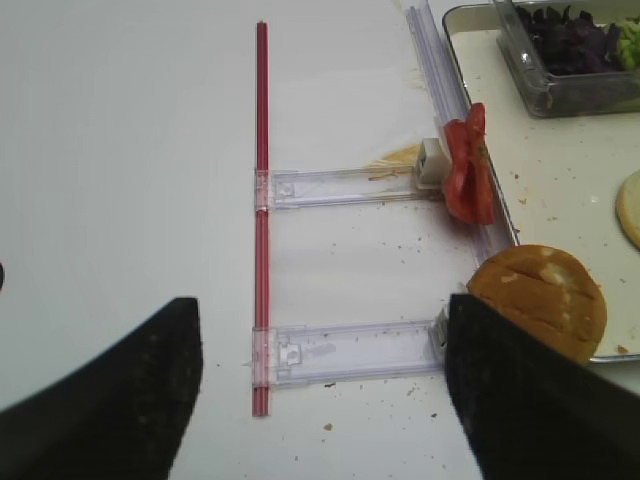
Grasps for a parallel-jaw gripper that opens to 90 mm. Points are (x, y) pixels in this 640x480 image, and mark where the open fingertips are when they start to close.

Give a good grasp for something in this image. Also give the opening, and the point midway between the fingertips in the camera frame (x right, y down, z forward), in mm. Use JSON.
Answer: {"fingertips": [[411, 172], [493, 171]], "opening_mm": 60, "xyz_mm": [98, -33, 367]}

